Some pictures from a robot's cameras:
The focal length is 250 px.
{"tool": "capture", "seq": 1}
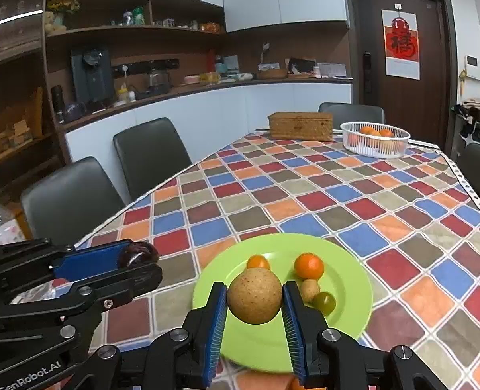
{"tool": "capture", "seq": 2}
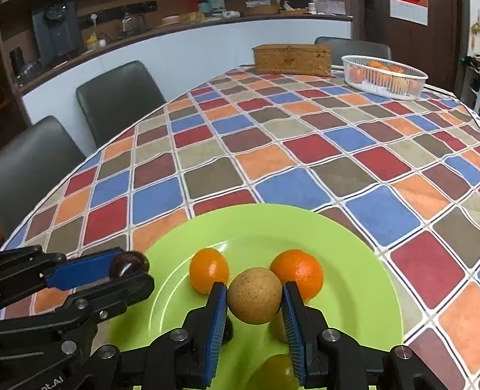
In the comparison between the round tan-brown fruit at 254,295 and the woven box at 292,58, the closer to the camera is the round tan-brown fruit.
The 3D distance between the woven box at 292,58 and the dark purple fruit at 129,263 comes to 77 centimeters.
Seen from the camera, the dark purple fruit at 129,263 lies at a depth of 13 centimeters.
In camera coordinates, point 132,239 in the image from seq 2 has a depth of 25 centimeters.
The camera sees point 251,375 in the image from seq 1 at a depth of 20 centimeters.
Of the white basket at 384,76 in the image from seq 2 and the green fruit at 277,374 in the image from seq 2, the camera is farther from the white basket.
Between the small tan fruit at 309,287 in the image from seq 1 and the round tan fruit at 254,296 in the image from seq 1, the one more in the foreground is the round tan fruit.
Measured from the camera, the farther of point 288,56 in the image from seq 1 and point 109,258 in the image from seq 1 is point 288,56 in the image from seq 1.
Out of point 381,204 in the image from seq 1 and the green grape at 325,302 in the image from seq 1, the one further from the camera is point 381,204 in the image from seq 1.
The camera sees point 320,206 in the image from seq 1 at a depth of 48 centimeters.
